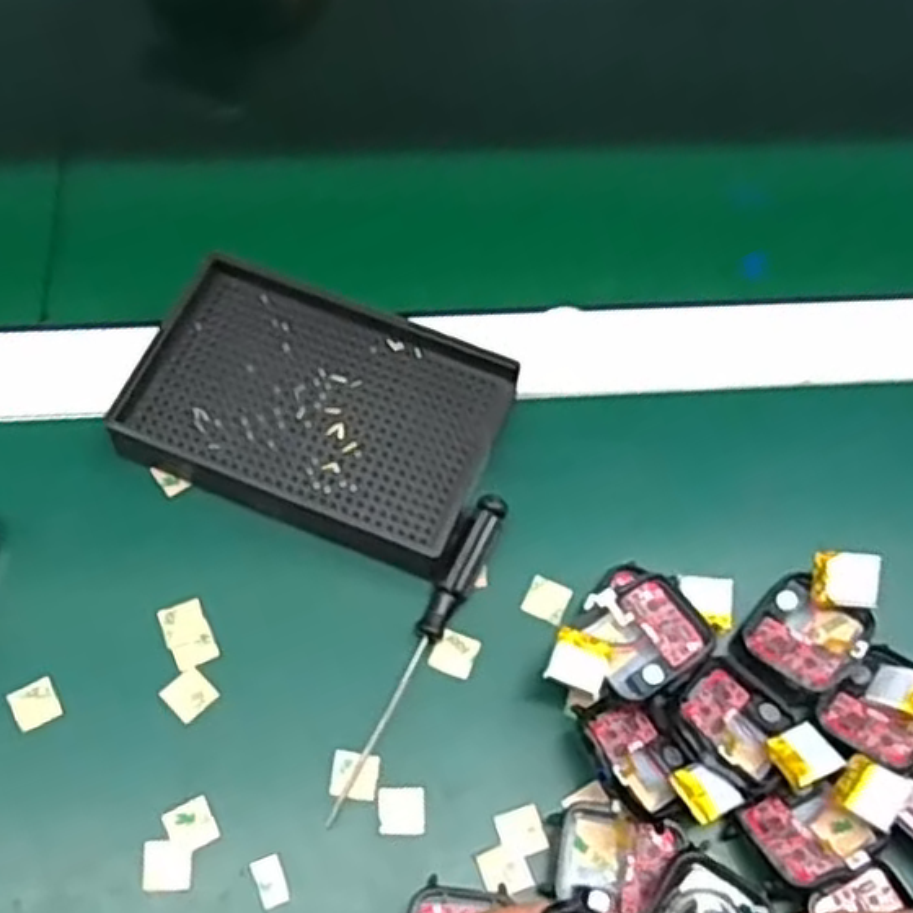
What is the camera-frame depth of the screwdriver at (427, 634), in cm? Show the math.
Edges: (496, 495), (330, 827)
True size across the view ≈ 13.4 cm
Size in the image = √((496 - 330)² + (827 - 495)²) = 371 px
Focal length ≈ 1030 px
Depth = focal length × true size / size in the image = 1030 × 13.4 / 371 = 37.2 cm
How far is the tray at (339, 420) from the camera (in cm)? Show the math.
Edges: (151, 342), (482, 475)
True size across the view ≈ 14.1 cm
Size in the image = √((482 - 151)² + (475 - 342)²) = 357 px
Depth = focal length × true size / size in the image = 1030 × 14.1 / 357 = 40.7 cm
